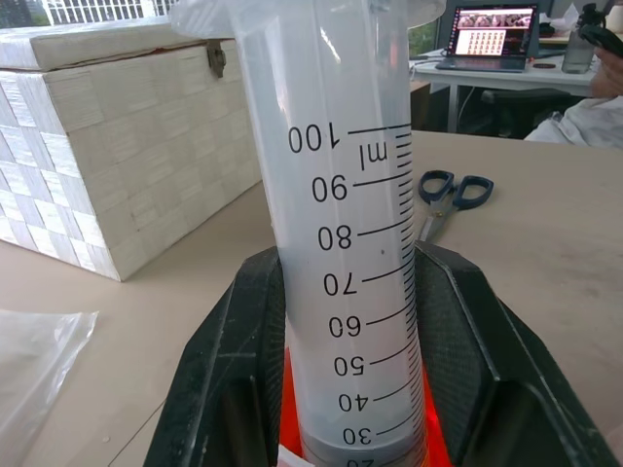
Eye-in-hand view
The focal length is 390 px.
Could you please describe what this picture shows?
A robotic or hand-held gripper holds a translucent graduated syringe over a table, with a pale woven box, a pair of scissors, and a laptop on a desk in the background.
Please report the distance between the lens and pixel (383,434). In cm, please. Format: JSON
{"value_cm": 9.3}
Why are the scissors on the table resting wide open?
The scissors are not wide open; their blades appear to be closed.
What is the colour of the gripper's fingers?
Black
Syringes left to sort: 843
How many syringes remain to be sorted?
843 syringes
